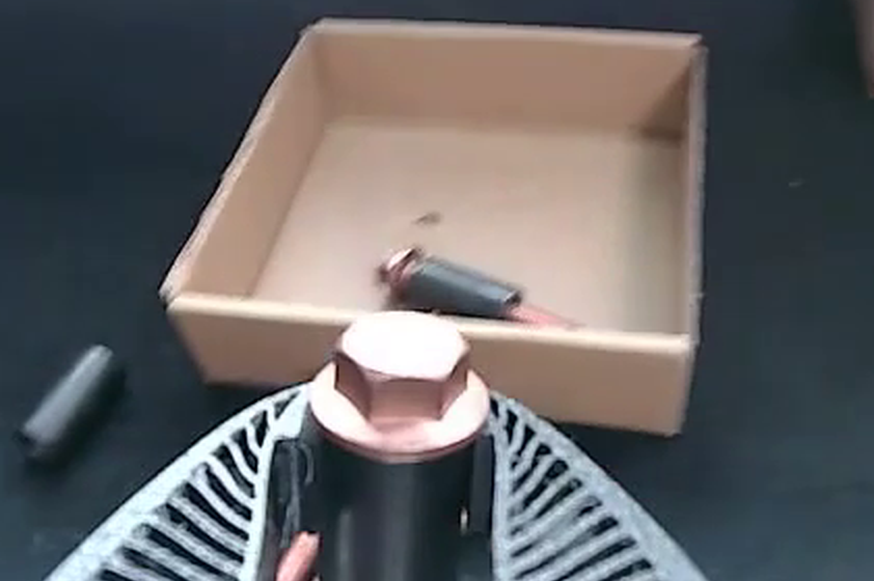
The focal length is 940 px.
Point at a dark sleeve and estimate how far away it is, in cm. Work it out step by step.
Position in the image: (71, 397)
Edges: (29, 459), (114, 354)
Apparent size = sqrt((114 - 29)**2 + (459 - 354)**2) = 135 px
Physical size ~ 4.4 cm
Depth = focal length * physical size / apparent size = 940 * 4.4 / 135 = 30.6 cm
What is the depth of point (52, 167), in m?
0.443
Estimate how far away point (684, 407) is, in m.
0.304
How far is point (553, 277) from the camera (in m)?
0.350
